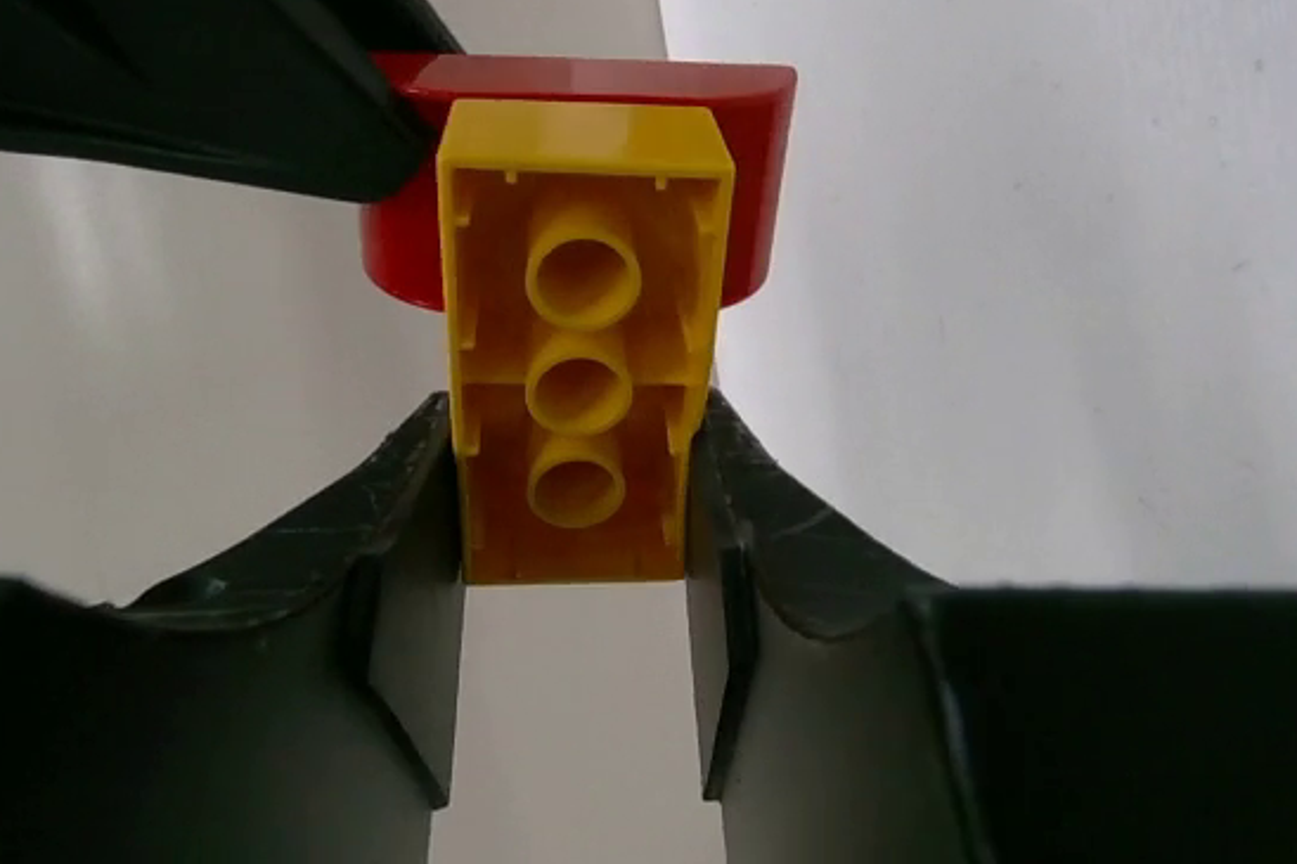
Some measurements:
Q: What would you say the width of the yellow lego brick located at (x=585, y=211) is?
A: 31 mm
